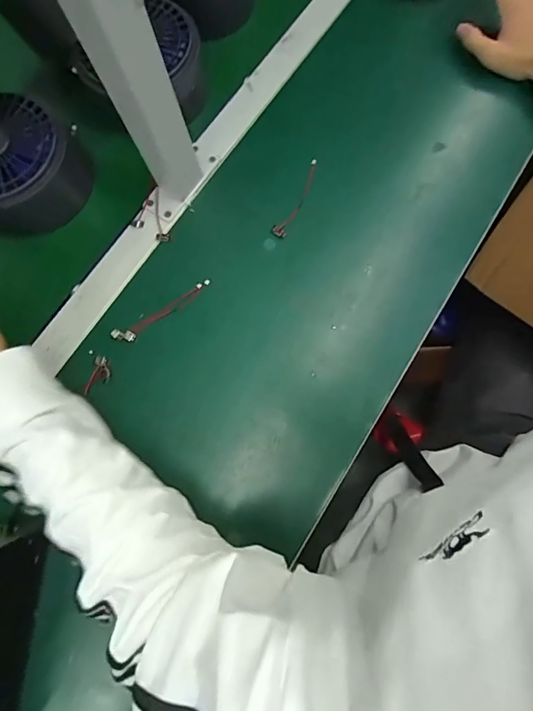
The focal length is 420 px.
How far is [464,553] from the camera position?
21.7cm

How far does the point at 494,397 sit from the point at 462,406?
0.154 ft

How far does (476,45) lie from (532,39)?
5.9cm

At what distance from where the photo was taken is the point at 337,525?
54.9cm

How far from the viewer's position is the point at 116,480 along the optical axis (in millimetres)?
357

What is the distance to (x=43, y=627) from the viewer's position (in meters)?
0.423

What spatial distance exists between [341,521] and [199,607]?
30.8cm

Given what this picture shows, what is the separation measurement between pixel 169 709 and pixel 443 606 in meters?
0.163

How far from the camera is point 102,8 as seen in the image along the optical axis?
24.0 centimetres

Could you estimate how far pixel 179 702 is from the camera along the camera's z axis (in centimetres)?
25.4

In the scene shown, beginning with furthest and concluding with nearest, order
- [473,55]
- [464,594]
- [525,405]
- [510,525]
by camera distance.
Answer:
[525,405] → [473,55] → [510,525] → [464,594]

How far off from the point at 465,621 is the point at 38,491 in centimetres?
30.2

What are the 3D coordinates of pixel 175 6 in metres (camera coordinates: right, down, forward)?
(-0.102, -0.391, 0.434)

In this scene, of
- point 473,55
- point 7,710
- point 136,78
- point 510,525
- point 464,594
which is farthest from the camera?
point 473,55

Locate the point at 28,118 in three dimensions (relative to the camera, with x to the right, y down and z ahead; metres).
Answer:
(-0.247, -0.249, 0.424)

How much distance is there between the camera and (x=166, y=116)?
1.155ft

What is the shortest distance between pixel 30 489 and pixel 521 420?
0.594m

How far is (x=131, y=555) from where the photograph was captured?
0.322 metres

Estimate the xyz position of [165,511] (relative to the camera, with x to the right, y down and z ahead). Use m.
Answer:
(-0.078, 0.120, 0.354)

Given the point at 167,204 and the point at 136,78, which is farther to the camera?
the point at 167,204

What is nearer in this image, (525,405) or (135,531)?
(135,531)

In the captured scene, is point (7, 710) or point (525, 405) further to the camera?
point (525, 405)

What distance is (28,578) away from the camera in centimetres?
41.3
